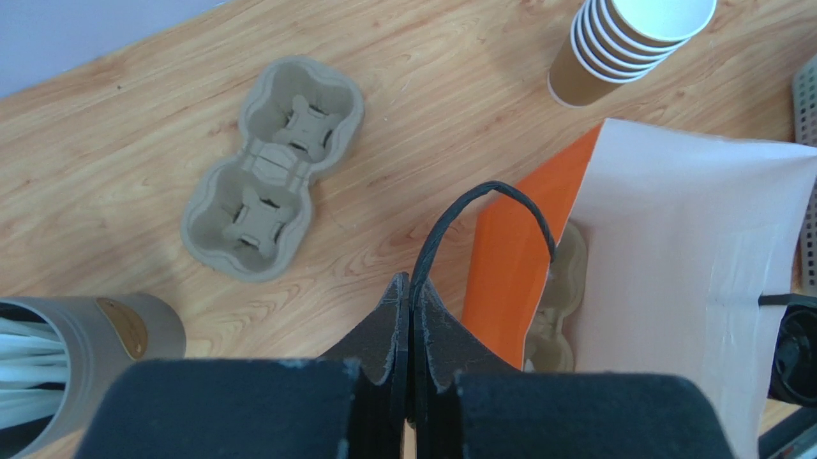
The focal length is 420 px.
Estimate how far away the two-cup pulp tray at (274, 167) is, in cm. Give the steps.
True size ~ 21.3 cm
Edge pixels: (219, 271), (326, 65)
Apparent size = sqrt((326 - 219)**2 + (271 - 65)**2) = 232 px
Distance from the camera = focal length * true size / apparent size = 420 * 21.3 / 232 = 38.6 cm
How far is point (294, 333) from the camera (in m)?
0.421
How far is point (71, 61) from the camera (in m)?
0.428
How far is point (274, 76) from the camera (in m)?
0.390
